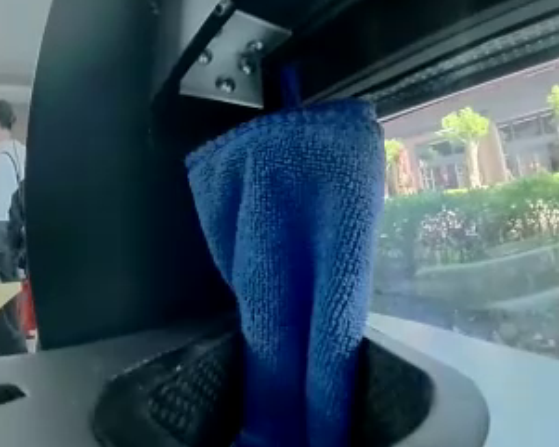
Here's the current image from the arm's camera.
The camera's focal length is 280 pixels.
* **depth at the blue cloth at (290,236) (centimetres):** 8
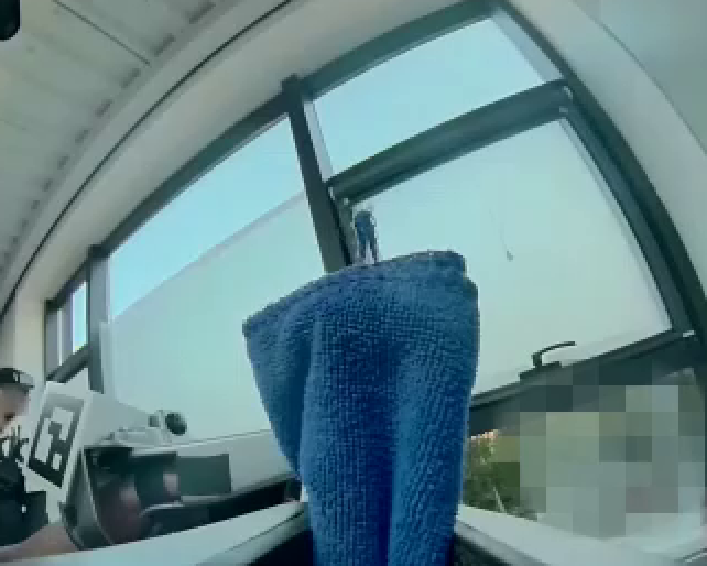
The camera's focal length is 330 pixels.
* **depth at the spot at (523,355) (centimetres):** 82
